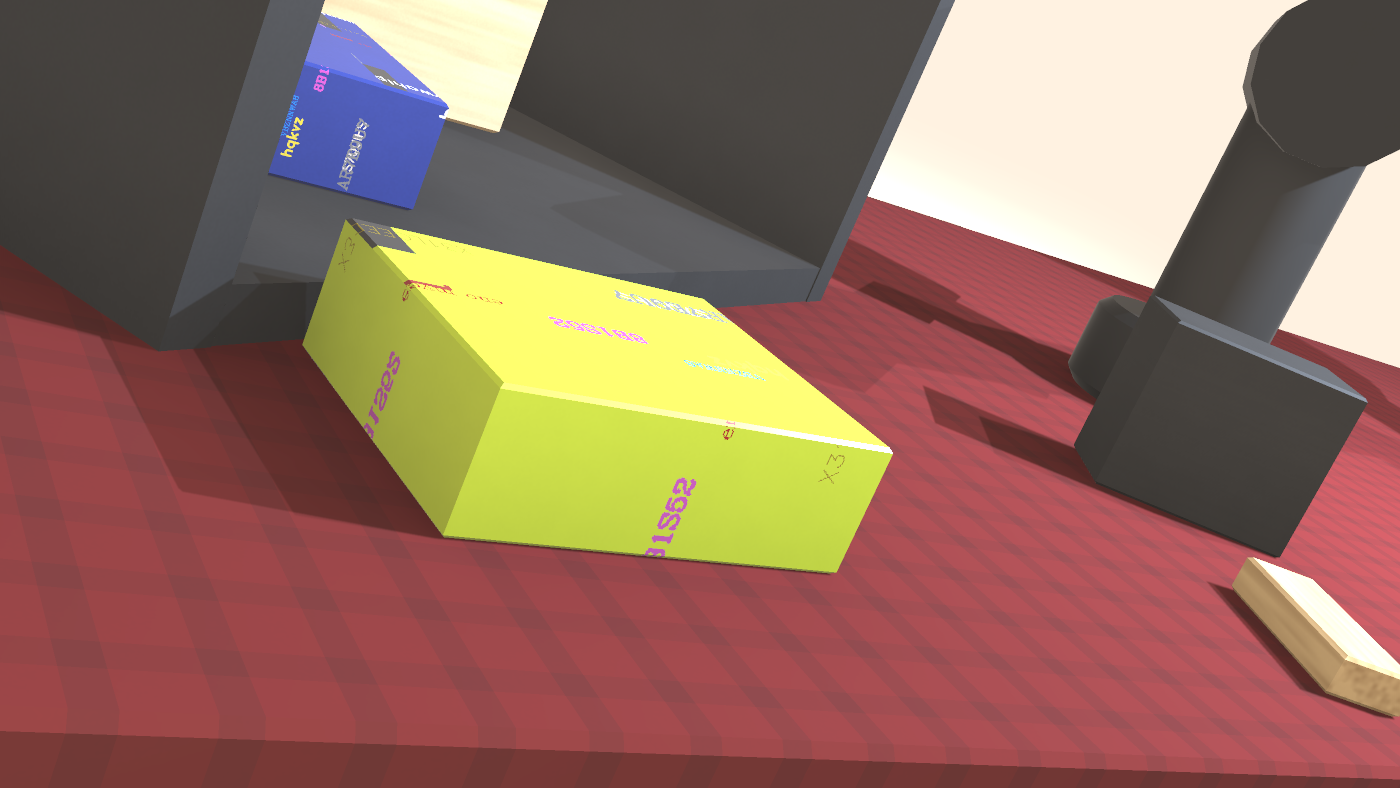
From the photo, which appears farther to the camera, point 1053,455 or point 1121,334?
point 1121,334

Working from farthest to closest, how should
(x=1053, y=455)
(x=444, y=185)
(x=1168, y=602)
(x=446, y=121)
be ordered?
(x=446, y=121) > (x=1053, y=455) > (x=444, y=185) > (x=1168, y=602)

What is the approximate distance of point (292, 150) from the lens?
365mm

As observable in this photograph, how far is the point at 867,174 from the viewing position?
1.742 ft

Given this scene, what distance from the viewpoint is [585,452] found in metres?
0.260

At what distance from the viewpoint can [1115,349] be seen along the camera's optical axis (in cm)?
58.0

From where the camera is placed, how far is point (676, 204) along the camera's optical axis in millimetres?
541

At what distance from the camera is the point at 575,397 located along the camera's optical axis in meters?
0.254

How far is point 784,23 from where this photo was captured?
1.759ft

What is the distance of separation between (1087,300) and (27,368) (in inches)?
26.41

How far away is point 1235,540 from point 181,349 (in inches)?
12.67

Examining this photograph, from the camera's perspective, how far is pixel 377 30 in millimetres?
486

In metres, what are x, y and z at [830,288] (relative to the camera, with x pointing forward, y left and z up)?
(0.581, -0.049, 0.040)

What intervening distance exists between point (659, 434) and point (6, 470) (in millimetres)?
104

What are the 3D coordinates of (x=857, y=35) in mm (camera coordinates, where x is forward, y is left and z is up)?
(524, -54, 122)

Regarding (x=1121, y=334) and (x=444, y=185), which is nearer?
(x=444, y=185)

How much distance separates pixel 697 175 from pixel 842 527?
0.906ft
